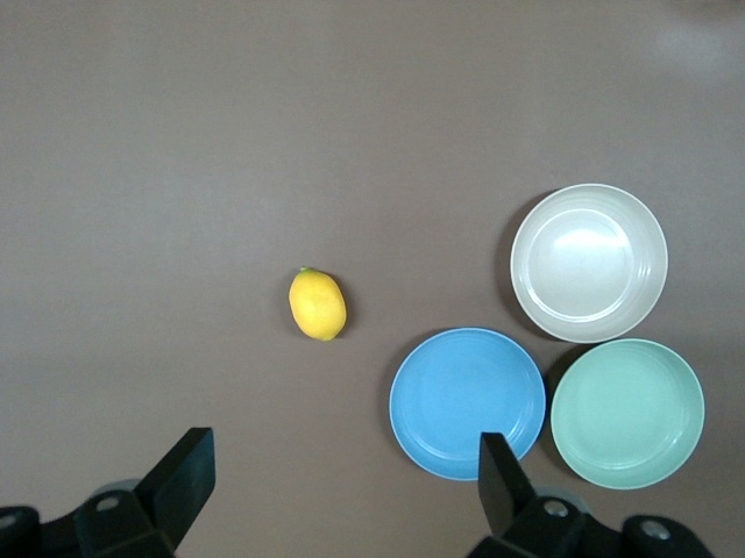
> Want the mint green plate @ <626, 409> farther from the image centre? Push it from which side, left or right?
left
> If someone subtracted the length of the lemon from the length of the mint green plate @ <626, 409> and got a positive number, did they make an error?
no
> If this photo were printed as a transparency, would the mint green plate @ <626, 409> appear on the left or right when viewed face-down?
left
> Answer true or false: the mint green plate @ <626, 409> would be the shorter one if set beside the lemon.
false
